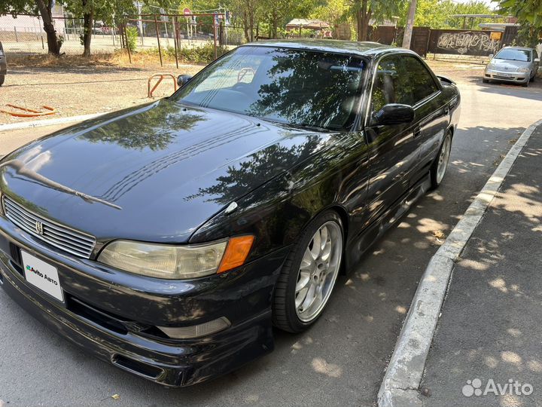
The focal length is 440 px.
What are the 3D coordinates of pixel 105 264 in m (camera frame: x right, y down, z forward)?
(-0.77, 0.29, 2.07)

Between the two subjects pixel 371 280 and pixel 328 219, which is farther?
pixel 371 280

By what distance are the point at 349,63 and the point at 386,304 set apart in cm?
189

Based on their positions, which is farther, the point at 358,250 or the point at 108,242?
the point at 358,250

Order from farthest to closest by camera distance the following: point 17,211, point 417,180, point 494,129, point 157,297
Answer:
1. point 494,129
2. point 417,180
3. point 17,211
4. point 157,297

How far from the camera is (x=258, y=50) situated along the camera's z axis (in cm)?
396

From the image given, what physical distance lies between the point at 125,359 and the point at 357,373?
1.29 meters

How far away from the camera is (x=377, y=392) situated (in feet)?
7.93

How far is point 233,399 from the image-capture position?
230cm

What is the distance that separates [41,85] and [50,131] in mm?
5615

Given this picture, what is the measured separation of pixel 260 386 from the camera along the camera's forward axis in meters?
2.41

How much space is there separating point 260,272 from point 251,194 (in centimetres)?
40

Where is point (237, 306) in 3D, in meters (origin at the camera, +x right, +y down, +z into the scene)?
(-0.16, 0.50, 2.17)

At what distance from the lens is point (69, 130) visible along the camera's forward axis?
312cm

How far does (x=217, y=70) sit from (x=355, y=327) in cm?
250

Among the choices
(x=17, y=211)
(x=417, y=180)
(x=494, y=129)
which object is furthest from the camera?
(x=494, y=129)

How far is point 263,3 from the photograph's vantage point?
937 inches

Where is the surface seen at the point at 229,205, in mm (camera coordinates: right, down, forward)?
(-204, 9, 2170)

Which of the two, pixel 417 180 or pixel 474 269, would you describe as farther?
pixel 417 180

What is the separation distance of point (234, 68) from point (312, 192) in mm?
1868

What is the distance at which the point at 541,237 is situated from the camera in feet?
13.9

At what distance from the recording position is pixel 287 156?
266cm

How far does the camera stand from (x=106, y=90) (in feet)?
39.8
